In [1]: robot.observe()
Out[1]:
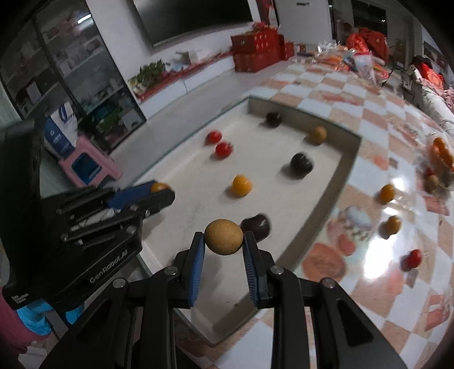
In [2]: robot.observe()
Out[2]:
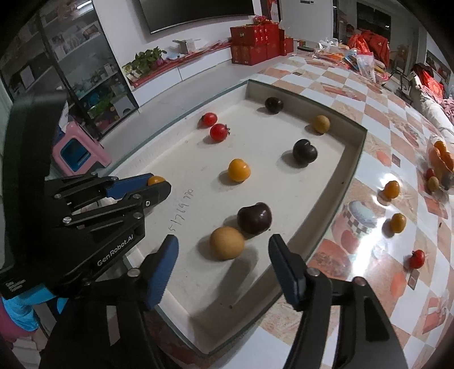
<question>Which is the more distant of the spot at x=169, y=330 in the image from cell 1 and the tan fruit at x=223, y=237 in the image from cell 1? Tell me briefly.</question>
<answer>Probably the tan fruit at x=223, y=237 in the image from cell 1.</answer>
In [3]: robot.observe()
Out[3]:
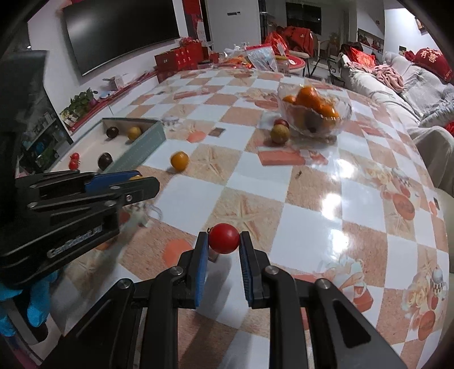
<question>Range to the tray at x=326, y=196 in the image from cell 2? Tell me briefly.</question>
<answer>It's 15.5 cm away.</answer>
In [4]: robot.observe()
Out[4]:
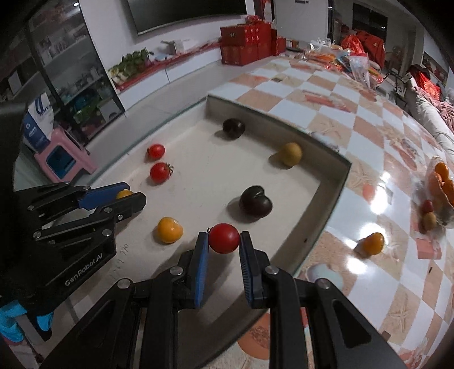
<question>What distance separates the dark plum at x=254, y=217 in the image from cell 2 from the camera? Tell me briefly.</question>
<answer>13.1 cm or so.</answer>
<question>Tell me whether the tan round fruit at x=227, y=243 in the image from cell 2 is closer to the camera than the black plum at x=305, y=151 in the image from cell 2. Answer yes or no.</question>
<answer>Yes</answer>
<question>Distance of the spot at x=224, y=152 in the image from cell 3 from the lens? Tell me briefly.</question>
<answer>The spot at x=224, y=152 in the image from cell 3 sits about 22.3 cm away.</answer>
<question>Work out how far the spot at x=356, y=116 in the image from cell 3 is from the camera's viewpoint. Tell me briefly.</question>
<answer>I'd say 27.0 cm.</answer>
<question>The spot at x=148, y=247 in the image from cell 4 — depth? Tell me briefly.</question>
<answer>It's roughly 14.7 cm from the lens.</answer>
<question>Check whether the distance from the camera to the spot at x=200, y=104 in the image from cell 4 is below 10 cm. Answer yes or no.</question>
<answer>No</answer>
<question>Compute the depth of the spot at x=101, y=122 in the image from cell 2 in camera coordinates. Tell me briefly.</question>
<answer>121.7 cm from the camera.</answer>
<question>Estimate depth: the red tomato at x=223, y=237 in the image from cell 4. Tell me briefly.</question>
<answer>11.2 cm, roughly.</answer>
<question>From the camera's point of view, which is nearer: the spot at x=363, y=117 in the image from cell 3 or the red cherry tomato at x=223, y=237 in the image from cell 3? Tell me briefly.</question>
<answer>The red cherry tomato at x=223, y=237 in the image from cell 3, I think.</answer>
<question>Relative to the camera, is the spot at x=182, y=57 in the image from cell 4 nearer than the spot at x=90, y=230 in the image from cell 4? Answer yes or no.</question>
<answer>No</answer>
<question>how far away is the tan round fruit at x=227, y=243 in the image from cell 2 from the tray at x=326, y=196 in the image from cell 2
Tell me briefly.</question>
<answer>~11.2 cm</answer>
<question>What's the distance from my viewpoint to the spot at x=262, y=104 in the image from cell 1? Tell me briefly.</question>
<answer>27.0 cm.</answer>
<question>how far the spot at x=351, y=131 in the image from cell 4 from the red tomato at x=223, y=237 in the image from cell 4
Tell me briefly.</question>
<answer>~25.6 cm</answer>
